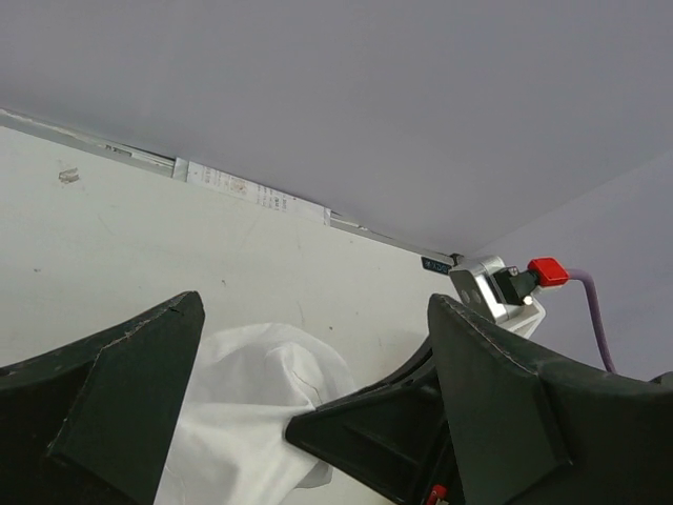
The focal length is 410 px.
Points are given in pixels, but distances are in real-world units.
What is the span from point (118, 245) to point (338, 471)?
0.469 meters

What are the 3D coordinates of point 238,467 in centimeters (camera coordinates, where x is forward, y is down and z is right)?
(22.8, 11.7, -5.0)

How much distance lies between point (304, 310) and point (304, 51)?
1.340 feet

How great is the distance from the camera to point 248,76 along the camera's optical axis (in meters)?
0.587

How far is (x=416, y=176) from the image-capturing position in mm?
803

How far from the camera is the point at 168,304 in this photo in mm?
128

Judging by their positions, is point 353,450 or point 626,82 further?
point 626,82

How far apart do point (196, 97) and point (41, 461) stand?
62.8 cm

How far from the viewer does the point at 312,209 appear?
856mm

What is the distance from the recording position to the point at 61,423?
73 millimetres

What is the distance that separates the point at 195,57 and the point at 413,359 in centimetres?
50.0

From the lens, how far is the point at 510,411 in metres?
0.082

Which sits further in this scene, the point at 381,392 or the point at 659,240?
the point at 659,240

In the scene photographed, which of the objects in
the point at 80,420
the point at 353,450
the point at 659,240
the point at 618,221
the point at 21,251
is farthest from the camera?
the point at 618,221

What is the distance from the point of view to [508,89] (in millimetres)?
630

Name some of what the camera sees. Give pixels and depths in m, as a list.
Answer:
- white hat (252, 410): 0.247 m

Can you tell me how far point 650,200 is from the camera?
767 mm

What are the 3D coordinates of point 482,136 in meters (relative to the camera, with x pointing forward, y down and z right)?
(0.715, -0.209, 0.267)
